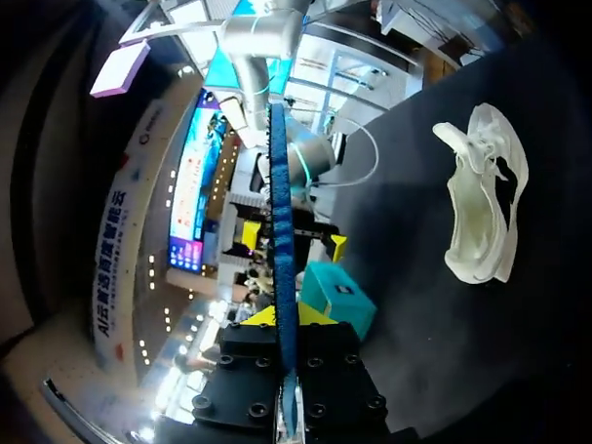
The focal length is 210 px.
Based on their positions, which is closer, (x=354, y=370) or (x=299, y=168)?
(x=354, y=370)

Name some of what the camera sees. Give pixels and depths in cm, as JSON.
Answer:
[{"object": "insole", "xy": [280, 220], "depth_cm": 7.4}]

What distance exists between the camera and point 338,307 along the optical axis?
48.7 cm

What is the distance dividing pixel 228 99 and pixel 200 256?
17.454 ft

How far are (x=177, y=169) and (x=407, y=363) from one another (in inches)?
299.76

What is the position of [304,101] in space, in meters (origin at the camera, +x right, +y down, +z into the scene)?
(0.204, -2.680, 4.063)

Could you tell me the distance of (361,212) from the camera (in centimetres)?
75.7

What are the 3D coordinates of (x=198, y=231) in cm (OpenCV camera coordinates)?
(-343.7, 34.1, 671.9)

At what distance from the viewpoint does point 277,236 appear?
72 mm

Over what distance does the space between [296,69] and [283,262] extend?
431.7 centimetres

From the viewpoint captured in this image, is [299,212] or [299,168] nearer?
[299,212]

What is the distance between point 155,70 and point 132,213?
4325mm

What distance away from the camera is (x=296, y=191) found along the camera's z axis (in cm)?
45.5

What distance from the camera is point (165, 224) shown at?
20.617ft

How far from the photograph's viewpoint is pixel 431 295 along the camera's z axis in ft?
1.075

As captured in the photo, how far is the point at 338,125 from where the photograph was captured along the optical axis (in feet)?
13.529

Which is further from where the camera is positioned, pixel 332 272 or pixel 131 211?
pixel 131 211

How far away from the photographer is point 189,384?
4085 millimetres
